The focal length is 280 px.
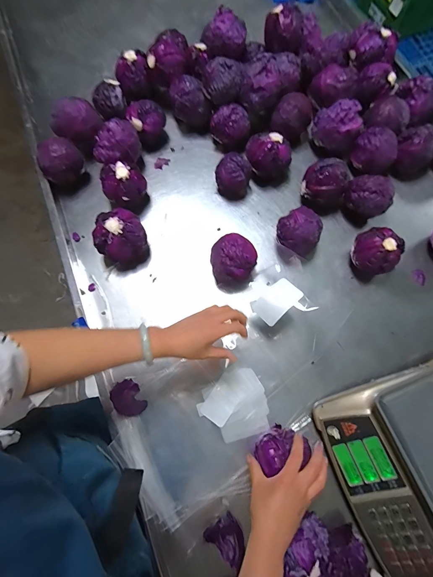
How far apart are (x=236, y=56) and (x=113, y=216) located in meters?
0.591

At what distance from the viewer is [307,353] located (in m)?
0.645

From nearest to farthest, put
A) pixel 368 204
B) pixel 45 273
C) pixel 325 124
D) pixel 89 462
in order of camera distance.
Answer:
pixel 89 462
pixel 368 204
pixel 325 124
pixel 45 273

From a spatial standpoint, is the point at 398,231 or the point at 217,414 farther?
the point at 398,231

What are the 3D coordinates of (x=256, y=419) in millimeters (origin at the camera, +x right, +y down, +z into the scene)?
(84, 277, 602)

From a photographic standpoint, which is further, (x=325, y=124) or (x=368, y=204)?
(x=325, y=124)

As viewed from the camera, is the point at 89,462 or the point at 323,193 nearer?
the point at 89,462

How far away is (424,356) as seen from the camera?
635mm

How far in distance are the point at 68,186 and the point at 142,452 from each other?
692mm

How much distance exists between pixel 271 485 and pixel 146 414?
28.6 cm

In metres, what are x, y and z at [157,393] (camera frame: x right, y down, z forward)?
(-0.127, 0.228, 0.618)

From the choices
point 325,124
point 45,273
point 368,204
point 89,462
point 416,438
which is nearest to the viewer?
point 89,462

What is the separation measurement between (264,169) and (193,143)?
9.88 inches

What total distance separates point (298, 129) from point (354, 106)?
141mm

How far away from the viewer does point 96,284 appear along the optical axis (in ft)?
2.298

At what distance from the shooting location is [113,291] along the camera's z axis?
69.4 cm

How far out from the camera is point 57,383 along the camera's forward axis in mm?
398

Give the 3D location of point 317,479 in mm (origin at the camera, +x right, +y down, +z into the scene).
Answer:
(163, 309, 458)

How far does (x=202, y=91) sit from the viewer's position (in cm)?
77.0

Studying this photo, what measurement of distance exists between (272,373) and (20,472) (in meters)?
0.485

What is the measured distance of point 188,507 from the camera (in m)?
0.552

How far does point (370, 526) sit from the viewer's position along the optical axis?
513 millimetres

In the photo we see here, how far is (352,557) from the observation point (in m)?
0.519
